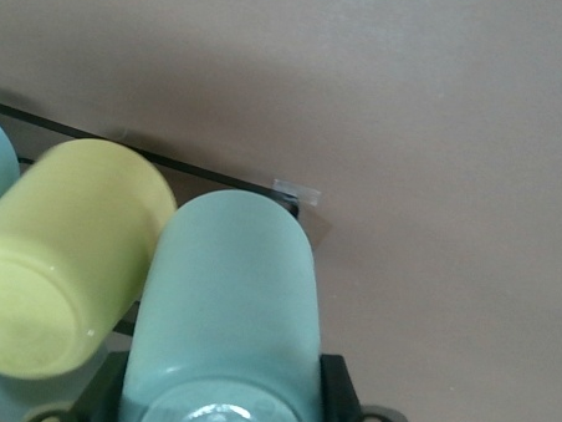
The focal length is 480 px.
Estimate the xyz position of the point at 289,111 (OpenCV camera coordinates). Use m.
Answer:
(0.005, -0.060, 0.291)

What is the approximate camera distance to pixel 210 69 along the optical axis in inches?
11.07

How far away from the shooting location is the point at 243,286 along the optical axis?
5.72 inches

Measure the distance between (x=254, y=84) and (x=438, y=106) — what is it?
0.11 metres

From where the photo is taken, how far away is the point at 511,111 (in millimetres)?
294

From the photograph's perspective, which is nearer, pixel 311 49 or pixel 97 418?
pixel 97 418

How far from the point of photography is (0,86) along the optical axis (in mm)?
282

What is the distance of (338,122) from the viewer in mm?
294

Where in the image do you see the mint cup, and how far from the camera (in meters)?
(225,300), 0.139 meters

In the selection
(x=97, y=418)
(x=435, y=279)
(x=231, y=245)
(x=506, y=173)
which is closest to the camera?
(x=97, y=418)

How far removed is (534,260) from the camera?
33.1 cm

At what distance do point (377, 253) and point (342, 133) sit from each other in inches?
3.37

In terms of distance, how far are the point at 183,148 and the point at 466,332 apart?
0.778 feet

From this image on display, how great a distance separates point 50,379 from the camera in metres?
0.20

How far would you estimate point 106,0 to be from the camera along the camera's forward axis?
0.27m

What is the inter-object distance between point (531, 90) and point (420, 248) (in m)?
0.12

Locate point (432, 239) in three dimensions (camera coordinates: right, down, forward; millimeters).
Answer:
(100, 19, 324)

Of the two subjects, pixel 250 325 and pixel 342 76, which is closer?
pixel 250 325
